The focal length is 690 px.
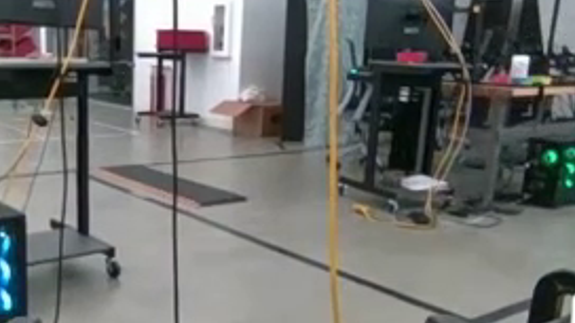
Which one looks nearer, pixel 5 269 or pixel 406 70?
pixel 5 269

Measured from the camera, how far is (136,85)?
17.042 ft

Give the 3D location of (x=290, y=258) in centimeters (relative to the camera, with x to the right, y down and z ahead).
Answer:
(0.3, 43.3, 305.5)

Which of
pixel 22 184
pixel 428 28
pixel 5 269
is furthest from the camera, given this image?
pixel 428 28

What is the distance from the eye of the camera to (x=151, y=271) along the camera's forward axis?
9.155 ft

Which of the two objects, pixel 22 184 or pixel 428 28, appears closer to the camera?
pixel 22 184

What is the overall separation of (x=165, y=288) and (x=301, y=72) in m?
3.17

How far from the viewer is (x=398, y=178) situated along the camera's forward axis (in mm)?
4351

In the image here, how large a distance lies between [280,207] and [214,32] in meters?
2.36

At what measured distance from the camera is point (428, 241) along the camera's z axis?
3.45m

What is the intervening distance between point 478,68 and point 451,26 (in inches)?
14.95

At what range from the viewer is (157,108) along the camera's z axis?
5225mm

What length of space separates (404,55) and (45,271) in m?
2.58

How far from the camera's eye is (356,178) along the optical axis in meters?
4.54

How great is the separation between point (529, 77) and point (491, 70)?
216 mm

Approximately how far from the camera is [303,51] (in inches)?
216.87

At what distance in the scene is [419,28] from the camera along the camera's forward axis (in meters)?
4.34

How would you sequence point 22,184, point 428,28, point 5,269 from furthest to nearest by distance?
point 428,28
point 22,184
point 5,269

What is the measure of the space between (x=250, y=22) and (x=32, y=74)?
335.9cm

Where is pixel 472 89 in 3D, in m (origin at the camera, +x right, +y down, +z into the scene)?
(1.014, -0.394, 4.156)

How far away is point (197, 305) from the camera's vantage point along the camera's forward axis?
2.48 metres

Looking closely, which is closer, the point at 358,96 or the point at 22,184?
the point at 22,184

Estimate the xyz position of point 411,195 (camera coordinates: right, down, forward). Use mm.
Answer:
(651, 193, 3906)
